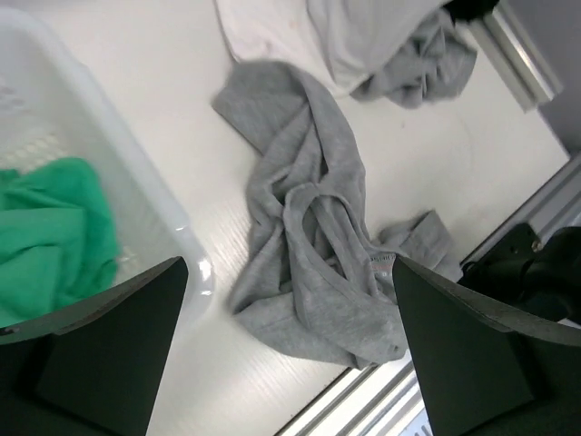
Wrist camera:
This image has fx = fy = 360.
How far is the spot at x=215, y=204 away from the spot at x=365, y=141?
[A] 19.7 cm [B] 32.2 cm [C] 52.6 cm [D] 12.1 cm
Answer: [A]
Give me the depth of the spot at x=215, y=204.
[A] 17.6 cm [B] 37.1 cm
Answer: [B]
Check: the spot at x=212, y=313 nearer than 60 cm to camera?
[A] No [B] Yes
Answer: [B]
